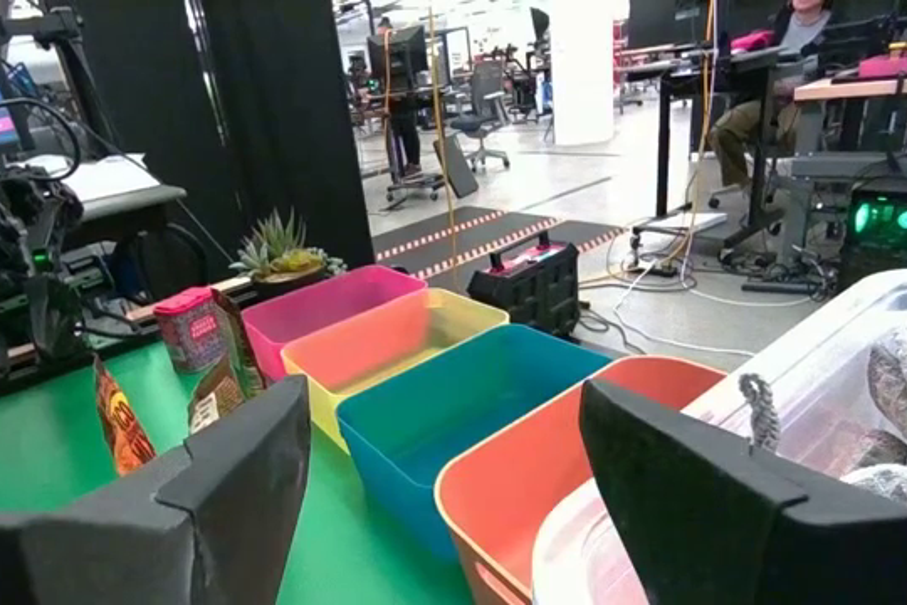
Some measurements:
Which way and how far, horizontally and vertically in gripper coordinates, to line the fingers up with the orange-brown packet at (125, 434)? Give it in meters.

left: 0.208 m / down: 0.169 m

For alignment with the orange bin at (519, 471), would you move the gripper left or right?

right

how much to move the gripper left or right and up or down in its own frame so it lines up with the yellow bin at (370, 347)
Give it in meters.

left: 0.041 m / down: 0.179 m

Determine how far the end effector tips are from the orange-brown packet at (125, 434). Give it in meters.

0.357 m

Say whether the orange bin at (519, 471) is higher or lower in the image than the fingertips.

lower

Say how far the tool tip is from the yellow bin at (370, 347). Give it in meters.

0.447 m

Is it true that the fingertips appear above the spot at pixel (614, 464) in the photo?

yes

